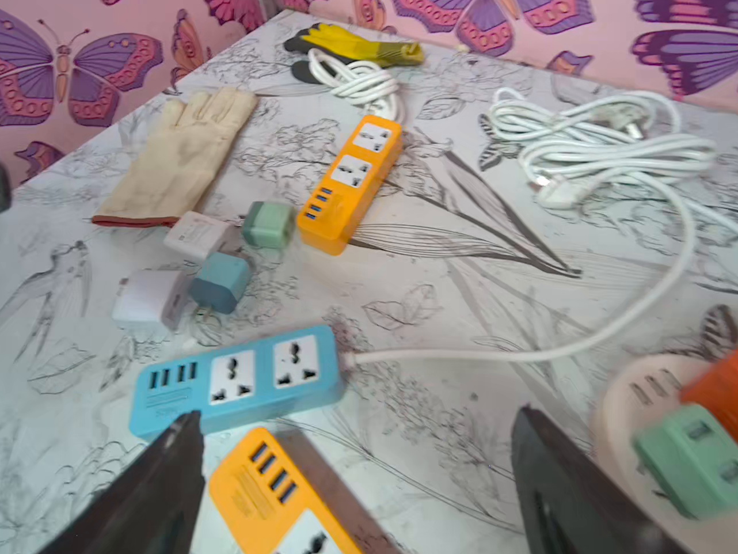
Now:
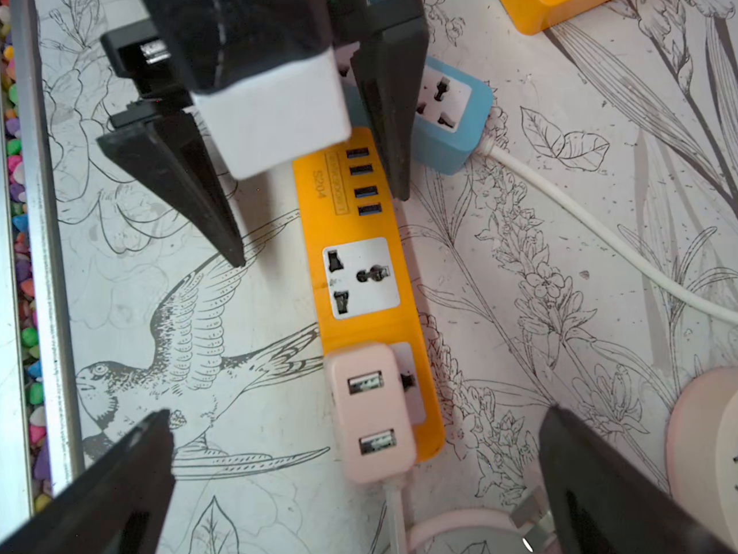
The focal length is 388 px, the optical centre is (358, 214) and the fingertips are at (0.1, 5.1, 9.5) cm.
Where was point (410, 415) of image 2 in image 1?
out of view
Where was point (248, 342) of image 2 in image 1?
out of view
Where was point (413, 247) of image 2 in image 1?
[345, 483]
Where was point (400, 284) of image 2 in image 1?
[337, 540]
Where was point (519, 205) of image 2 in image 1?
[401, 381]
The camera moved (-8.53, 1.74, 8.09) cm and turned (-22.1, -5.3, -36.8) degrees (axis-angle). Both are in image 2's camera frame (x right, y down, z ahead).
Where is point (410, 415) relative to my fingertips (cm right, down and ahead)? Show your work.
Same point in image 1: out of view, so can't triangulate
Depth by eye ~ 17.8 cm
Right of the camera ~ 2.4 cm
Down from the camera ~ 8.6 cm
From the fingertips = (right, down, depth) - fingertips = (2.4, 8.6, 17.8) - (0.1, 5.1, 9.5) = (2.3, 3.5, 8.3) cm
Between the fingers? no
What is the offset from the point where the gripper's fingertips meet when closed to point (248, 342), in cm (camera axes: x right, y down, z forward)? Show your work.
Same point in image 1: out of view, so can't triangulate
Depth by eye ~ 20.8 cm
Right of the camera ~ -5.9 cm
Down from the camera ~ 6.4 cm
From the fingertips = (right, down, depth) - fingertips = (-5.9, 6.4, 20.8) - (0.1, 5.1, 9.5) = (-6.0, 1.3, 11.3) cm
Between the fingers? no
